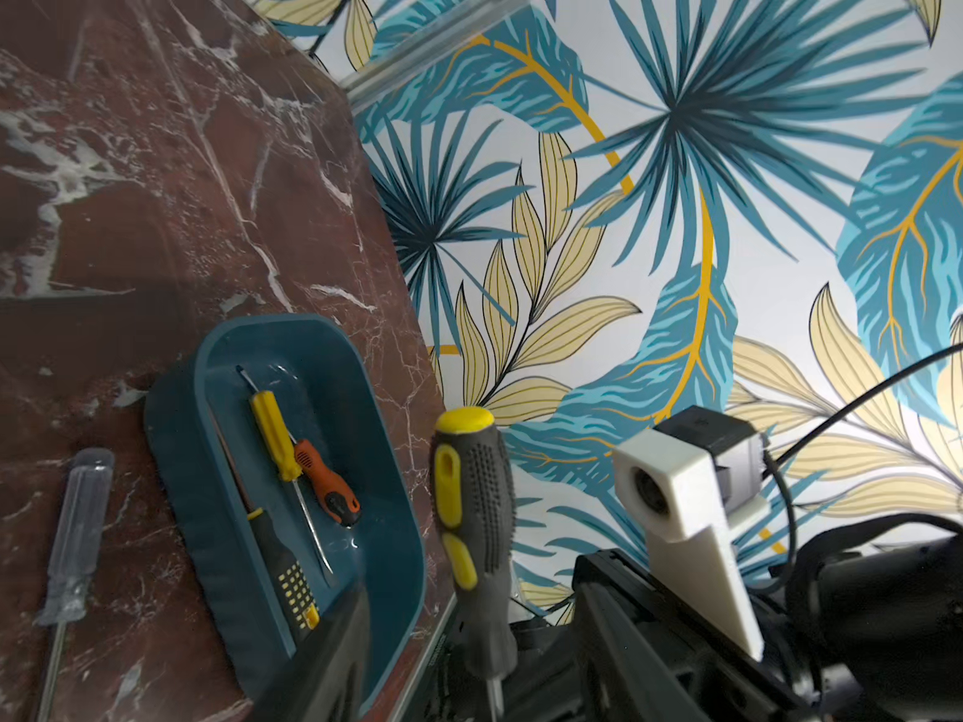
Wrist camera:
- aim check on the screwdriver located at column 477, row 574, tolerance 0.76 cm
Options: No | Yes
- No
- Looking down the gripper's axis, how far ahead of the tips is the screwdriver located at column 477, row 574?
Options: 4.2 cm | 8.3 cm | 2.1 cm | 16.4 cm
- 2.1 cm
